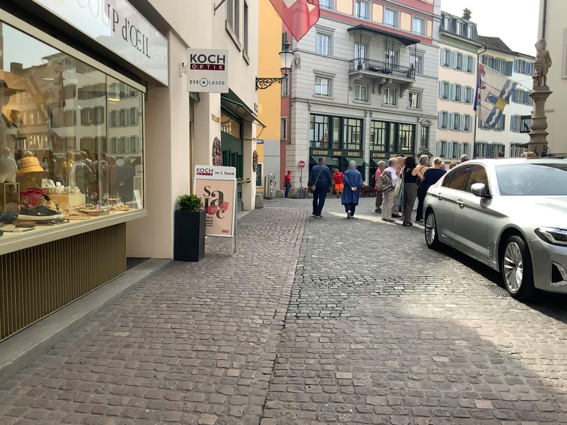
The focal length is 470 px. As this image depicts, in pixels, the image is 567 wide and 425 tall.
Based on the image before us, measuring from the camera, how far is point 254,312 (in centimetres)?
439

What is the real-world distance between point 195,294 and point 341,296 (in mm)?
1510

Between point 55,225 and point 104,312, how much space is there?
103cm

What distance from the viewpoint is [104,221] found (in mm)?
4223

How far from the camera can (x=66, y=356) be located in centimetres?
328

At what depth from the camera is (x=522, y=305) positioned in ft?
14.5

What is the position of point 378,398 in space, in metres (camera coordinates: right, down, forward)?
(0.58, 1.08, 2.74)

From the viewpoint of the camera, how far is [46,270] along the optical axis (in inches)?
145

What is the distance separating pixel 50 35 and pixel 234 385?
2.91 meters

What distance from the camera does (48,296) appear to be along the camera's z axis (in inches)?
148

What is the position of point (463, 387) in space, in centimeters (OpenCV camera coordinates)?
(110, 105, 282)

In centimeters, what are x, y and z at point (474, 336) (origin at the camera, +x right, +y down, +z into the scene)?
(151, 96, 364)

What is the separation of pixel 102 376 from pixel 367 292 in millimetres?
2858

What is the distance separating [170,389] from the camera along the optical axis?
9.34 ft

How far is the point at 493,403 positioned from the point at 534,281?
2122 mm

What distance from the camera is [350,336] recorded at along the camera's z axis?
12.3ft

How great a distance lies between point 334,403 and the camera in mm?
2727
